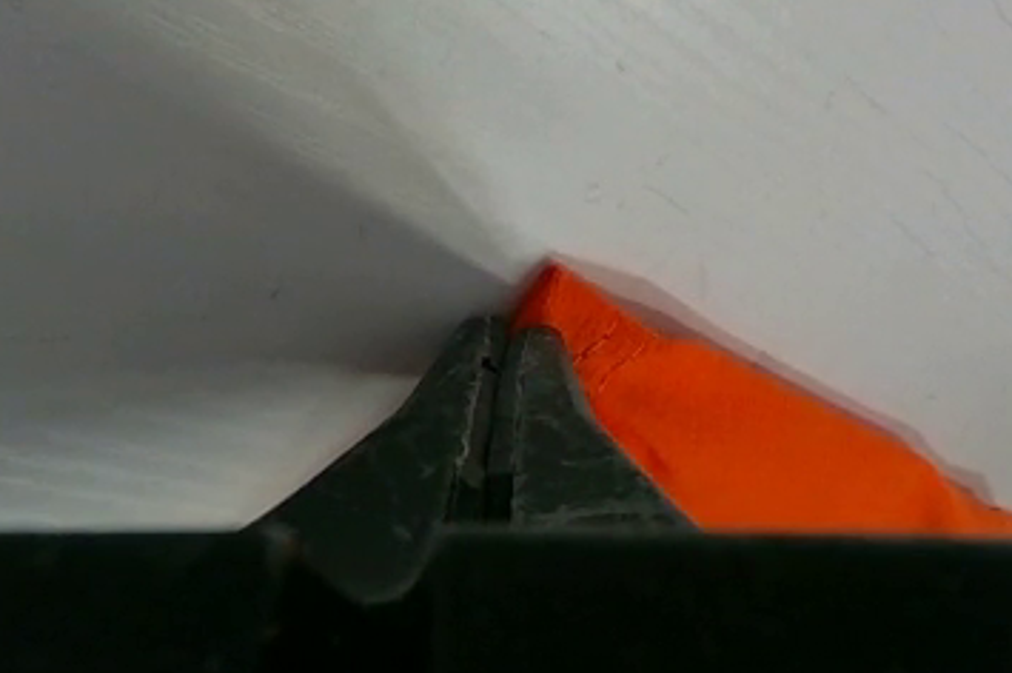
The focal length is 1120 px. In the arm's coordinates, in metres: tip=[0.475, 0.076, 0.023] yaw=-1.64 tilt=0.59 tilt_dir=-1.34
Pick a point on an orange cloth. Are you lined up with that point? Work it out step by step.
Orange cloth: at (734, 443)
Spot straight below the gripper: (495, 331)
Gap right in the image ≈ 0.046 m
Gap up in the image ≈ -0.052 m
Image right, in the arm's axes = (cos(yaw), sin(yaw)) = (cos(-1.64), sin(-1.64)) = (-0.069, -0.998)
Image up, in the arm's axes = (-sin(yaw), cos(yaw)) = (0.998, -0.069)
Move = gap right · image right + gap up · image up = 0.046 · (-0.069, -0.998) + (-0.052) · (0.998, -0.069) = (-0.055, -0.042) m
Goal = tip + move = (0.475, 0.076) + (-0.055, -0.042) = (0.420, 0.034) m
Length of the move = √((-0.055)² + (-0.042)²) = 0.069 m
Lined up (within 0.02 m)? 0.069 ≥ 0.02, so no
